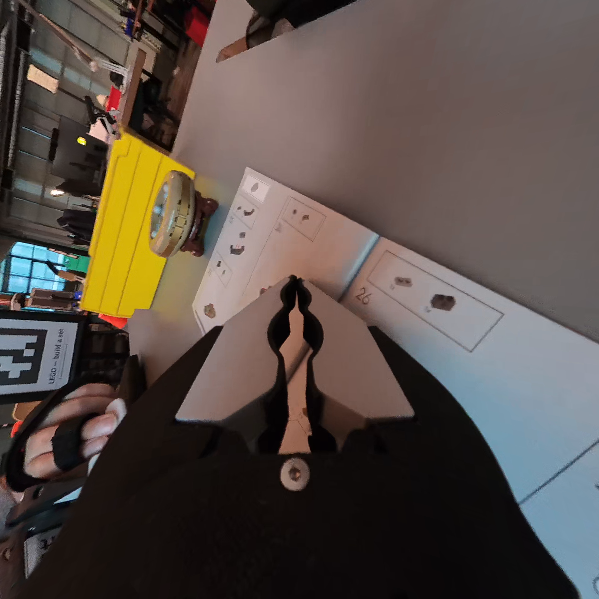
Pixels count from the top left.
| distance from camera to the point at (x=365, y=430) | 6.1 cm |
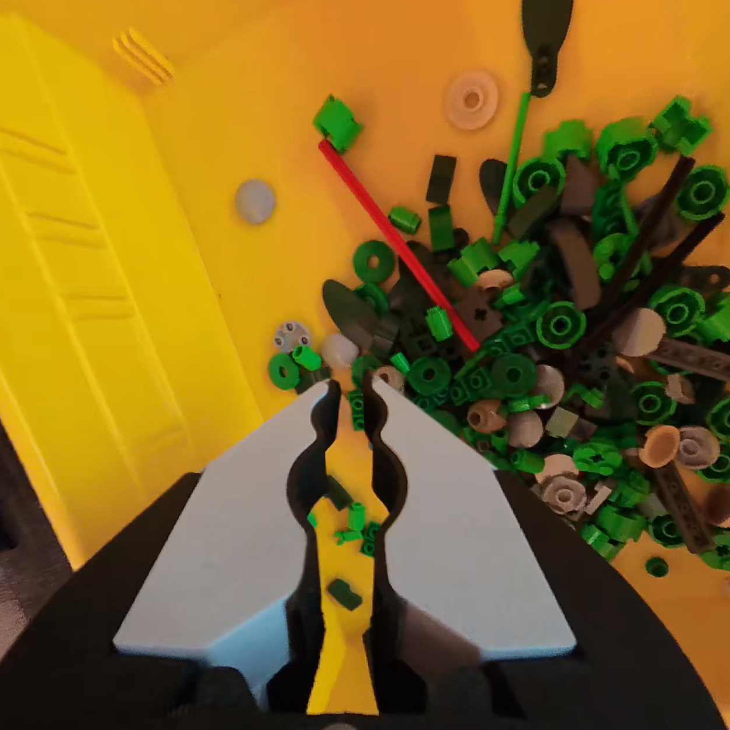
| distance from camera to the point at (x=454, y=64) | 17.7 cm |
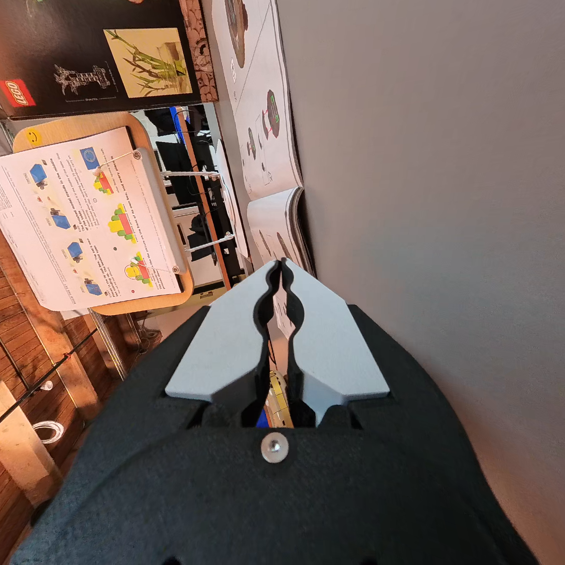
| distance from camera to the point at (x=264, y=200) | 23.8 cm |
